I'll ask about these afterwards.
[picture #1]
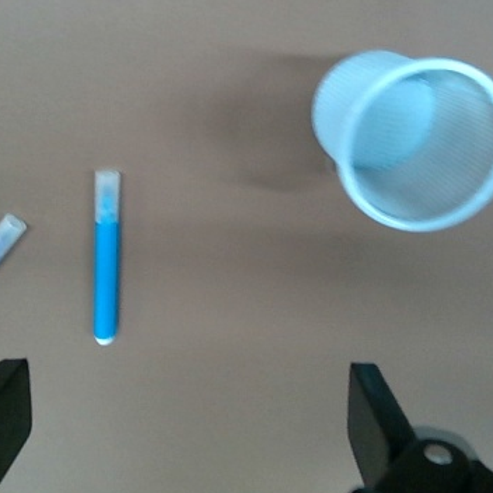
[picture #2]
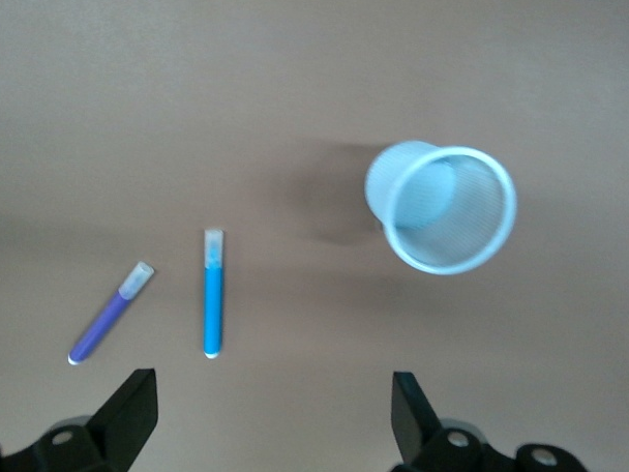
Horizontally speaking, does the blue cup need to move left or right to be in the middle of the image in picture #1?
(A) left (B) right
A
